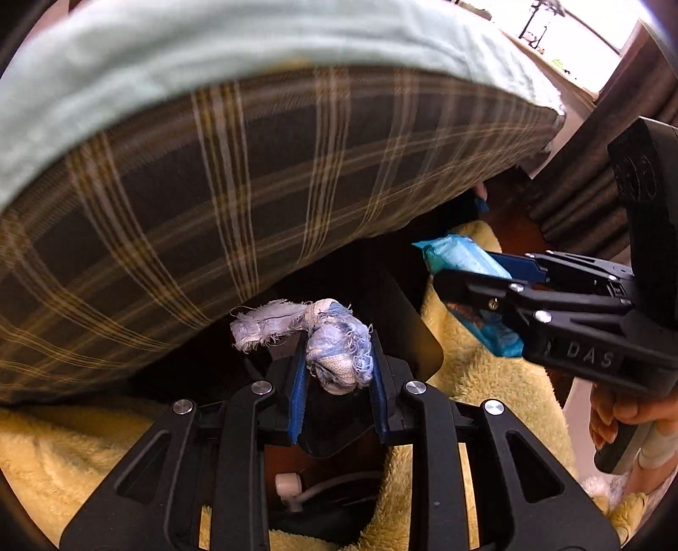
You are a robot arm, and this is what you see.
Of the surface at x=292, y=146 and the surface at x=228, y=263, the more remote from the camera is the surface at x=228, y=263.
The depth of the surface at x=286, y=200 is 0.101 meters.
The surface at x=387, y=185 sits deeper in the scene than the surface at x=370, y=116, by 0.047 meters.
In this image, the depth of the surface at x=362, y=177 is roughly 0.120 meters.
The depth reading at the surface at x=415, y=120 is 0.108 meters.
